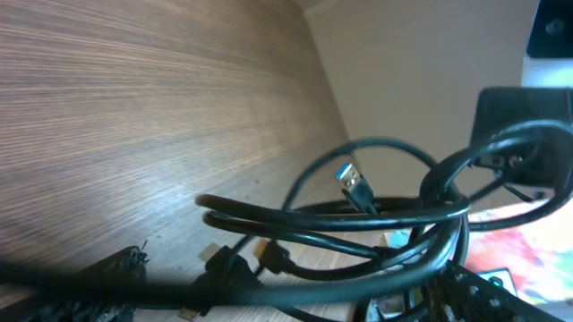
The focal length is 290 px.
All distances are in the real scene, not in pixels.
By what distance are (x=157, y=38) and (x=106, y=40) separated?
0.211 feet

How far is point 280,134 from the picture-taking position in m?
0.499

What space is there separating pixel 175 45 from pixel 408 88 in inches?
28.27

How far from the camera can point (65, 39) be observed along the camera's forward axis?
0.705ft

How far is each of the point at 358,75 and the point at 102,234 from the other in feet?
2.769

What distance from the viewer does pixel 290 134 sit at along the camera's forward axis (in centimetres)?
53.8

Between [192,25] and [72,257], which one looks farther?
[192,25]

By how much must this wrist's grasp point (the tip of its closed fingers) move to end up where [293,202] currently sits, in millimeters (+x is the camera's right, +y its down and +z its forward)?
(10, 32, 372)

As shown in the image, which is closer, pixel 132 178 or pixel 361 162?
pixel 132 178

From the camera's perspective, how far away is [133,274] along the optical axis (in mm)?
89

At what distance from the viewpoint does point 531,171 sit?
0.168 m

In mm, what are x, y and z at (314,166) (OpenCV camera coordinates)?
(56, 10, 600)

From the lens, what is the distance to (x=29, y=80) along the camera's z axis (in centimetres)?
18.7

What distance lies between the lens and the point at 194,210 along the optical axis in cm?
27.8

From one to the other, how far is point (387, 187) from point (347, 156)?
0.173 meters

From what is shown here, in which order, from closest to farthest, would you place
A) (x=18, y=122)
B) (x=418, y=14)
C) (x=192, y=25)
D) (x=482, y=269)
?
(x=18, y=122) < (x=192, y=25) < (x=418, y=14) < (x=482, y=269)

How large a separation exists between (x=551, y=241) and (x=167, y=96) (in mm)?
2559

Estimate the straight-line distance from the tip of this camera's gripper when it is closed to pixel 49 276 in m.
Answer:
0.157

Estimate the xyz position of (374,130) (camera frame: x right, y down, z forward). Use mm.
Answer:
(275, -100, 914)

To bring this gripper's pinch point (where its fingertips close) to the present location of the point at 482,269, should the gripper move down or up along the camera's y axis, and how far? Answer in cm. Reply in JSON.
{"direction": "down", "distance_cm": 75.5}

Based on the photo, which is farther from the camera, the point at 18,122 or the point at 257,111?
the point at 257,111

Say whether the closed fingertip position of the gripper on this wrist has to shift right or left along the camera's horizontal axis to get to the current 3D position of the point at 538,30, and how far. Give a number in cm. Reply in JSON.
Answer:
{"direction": "right", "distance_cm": 15.9}

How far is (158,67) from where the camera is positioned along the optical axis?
0.957ft

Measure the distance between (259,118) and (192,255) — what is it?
24.3 cm

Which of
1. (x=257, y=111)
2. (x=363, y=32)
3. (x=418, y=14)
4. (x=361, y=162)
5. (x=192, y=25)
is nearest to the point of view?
(x=192, y=25)

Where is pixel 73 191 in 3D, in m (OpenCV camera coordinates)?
(-0.141, 0.020, 0.190)

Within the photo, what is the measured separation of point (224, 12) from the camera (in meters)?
0.447
